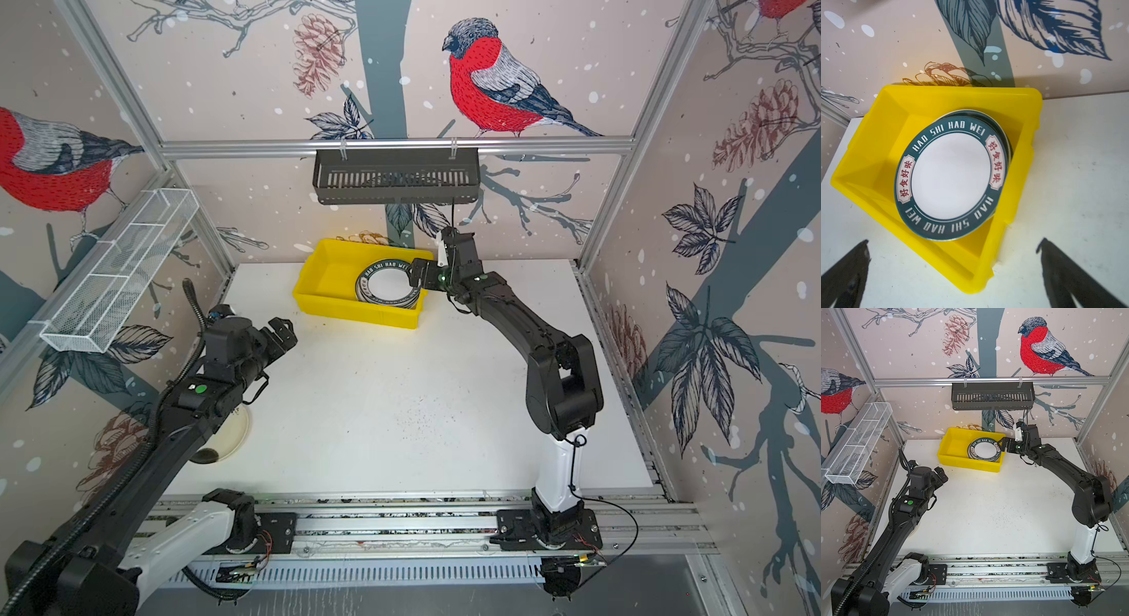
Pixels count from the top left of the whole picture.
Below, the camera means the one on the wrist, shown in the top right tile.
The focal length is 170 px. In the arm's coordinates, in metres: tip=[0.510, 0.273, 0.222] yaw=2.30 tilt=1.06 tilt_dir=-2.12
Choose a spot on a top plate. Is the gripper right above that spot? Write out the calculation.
Top plate: pixel (951, 178)
Spot straight below the gripper: (1018, 253)
Gap right in the picture: about -0.070 m
Gap up in the picture: about 0.095 m
Picture right, in the arm's axes = (cos(yaw), sin(yaw)) = (cos(2.30), sin(2.30)) = (-0.666, 0.746)
Picture up, in the arm's axes = (-sin(yaw), cos(yaw)) = (-0.746, -0.666)
Move = gap right * picture right + gap up * picture up = -0.070 * (-0.666, 0.746) + 0.095 * (-0.746, -0.666) = (-0.024, -0.115) m
Goal = tip + move = (0.510, 0.273) + (-0.024, -0.115) = (0.486, 0.158) m
Length of the move = sqrt((-0.024)^2 + (-0.115)^2) = 0.117 m
Lined up (within 0.02 m)? 0.117 >= 0.02, so no
